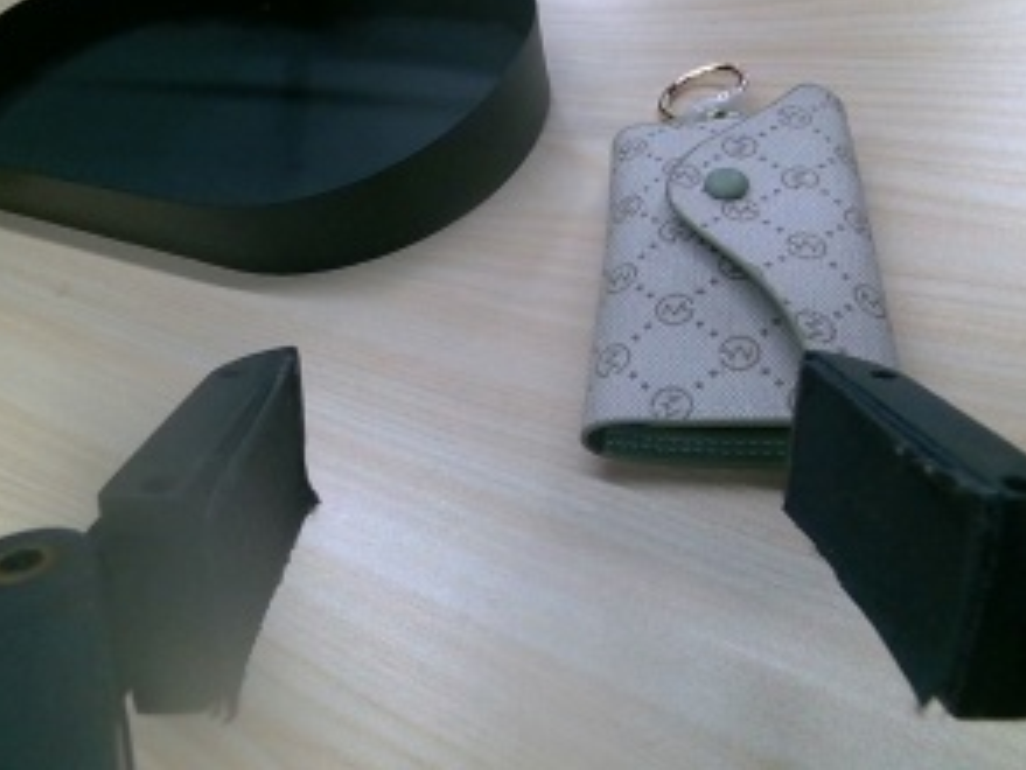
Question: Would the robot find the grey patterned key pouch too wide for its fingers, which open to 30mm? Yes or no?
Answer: yes

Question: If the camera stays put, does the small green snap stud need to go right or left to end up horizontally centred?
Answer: left

